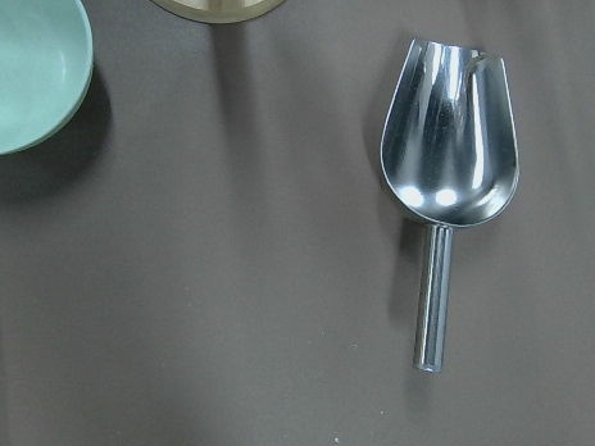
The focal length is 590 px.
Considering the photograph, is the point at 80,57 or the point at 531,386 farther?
the point at 531,386

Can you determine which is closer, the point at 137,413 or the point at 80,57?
the point at 80,57

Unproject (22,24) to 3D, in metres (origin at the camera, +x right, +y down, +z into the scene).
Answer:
(-0.191, -0.138, 0.407)

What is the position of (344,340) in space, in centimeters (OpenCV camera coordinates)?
(3.4, 8.4, 42.8)

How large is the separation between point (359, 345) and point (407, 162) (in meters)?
0.135

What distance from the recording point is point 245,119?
430 mm

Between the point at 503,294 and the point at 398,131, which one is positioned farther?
the point at 503,294

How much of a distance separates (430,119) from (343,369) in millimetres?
189

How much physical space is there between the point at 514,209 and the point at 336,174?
0.450 feet

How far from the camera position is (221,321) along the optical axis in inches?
16.55

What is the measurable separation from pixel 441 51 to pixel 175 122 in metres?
0.202

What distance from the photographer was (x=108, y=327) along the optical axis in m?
0.413

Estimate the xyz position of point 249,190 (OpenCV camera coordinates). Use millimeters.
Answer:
(-35, -24, 427)

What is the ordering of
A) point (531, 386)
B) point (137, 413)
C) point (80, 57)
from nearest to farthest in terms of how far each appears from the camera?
1. point (80, 57)
2. point (137, 413)
3. point (531, 386)

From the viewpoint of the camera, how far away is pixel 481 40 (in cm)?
45.1

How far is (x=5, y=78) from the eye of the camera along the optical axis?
409 mm

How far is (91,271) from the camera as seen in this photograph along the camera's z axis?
0.414 metres

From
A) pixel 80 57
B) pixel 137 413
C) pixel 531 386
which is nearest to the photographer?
pixel 80 57

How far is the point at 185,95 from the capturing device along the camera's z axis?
42.7 centimetres

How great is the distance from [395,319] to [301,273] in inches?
2.98

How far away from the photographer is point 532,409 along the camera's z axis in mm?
438

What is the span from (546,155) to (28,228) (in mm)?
382

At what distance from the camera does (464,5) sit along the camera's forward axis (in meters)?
0.451
